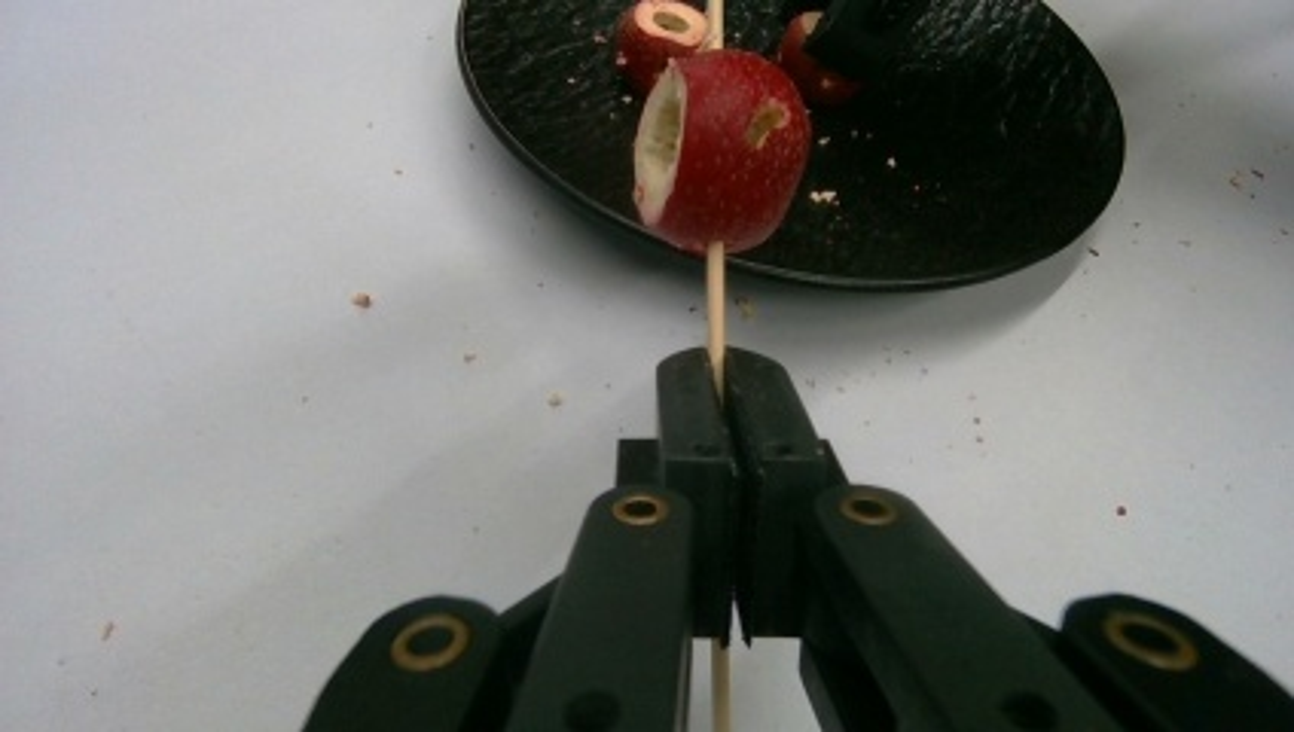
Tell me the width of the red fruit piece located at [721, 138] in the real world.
Edge to edge, the red fruit piece located at [721, 138] spans 27 millimeters.
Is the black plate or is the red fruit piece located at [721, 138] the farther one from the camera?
Comparing the black plate with the red fruit piece located at [721, 138], the object at greater depth is the black plate.
